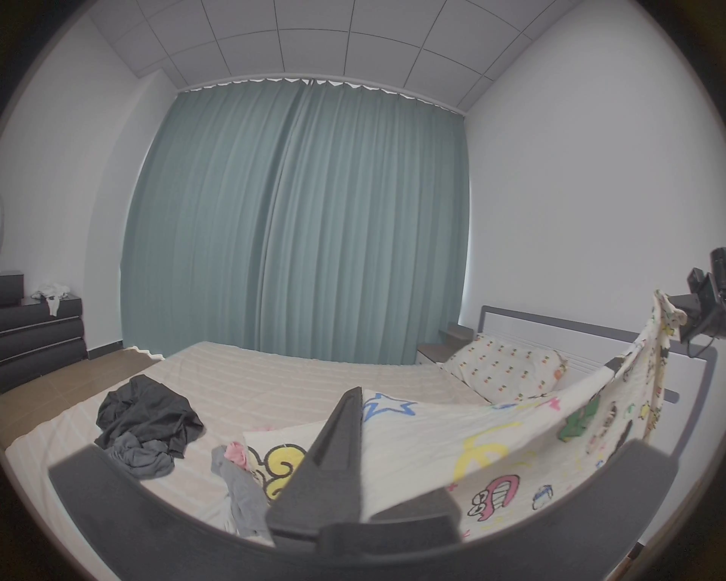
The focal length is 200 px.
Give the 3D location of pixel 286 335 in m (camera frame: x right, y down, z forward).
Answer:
(-0.586, 0.348, 1.431)

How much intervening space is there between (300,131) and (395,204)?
106.1cm

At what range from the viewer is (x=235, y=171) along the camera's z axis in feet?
4.251

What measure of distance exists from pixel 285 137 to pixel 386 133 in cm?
89.3

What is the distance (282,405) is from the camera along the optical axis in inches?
26.33

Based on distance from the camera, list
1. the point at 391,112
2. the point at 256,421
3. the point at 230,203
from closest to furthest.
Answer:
the point at 256,421
the point at 230,203
the point at 391,112

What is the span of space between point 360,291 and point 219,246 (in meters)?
1.187

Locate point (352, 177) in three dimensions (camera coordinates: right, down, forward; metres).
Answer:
(-0.075, -0.911, 1.454)

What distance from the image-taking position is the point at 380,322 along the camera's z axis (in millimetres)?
1540

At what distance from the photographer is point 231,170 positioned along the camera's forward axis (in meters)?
1.290

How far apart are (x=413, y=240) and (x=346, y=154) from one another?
35.87 inches

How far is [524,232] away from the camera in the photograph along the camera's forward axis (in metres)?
1.005

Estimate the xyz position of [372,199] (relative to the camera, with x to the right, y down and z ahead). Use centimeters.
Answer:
(8.4, -73.4, 148.8)

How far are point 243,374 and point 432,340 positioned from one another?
1479 millimetres

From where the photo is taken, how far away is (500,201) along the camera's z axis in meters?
1.215

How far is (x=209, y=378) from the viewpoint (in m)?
0.716

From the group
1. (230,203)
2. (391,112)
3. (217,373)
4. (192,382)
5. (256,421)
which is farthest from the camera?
(391,112)

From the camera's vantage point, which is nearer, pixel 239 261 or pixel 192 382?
pixel 192 382

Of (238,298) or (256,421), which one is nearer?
(256,421)

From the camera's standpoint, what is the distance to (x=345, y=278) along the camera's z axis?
149.3 centimetres

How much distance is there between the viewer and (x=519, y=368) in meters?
0.779

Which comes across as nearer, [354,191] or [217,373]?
[217,373]

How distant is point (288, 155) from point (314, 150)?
21.9 centimetres
